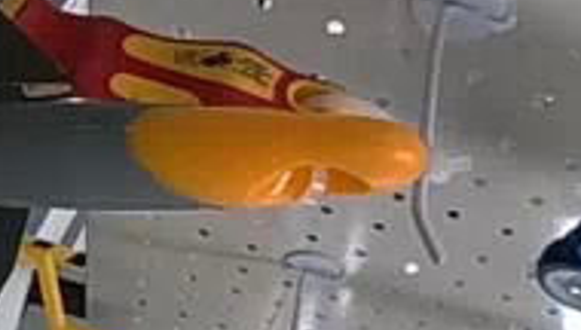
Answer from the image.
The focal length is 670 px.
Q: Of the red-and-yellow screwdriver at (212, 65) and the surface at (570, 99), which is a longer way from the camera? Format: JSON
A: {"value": "surface at (570, 99)"}
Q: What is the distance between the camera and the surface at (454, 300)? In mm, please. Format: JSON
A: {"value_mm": 388}
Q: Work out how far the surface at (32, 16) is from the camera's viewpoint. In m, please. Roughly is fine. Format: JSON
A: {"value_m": 0.17}
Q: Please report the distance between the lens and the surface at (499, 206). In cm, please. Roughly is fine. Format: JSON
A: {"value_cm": 31}
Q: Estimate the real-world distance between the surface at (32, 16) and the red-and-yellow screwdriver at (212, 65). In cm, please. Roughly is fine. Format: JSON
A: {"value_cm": 5}
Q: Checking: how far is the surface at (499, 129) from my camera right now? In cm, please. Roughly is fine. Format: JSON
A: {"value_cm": 27}
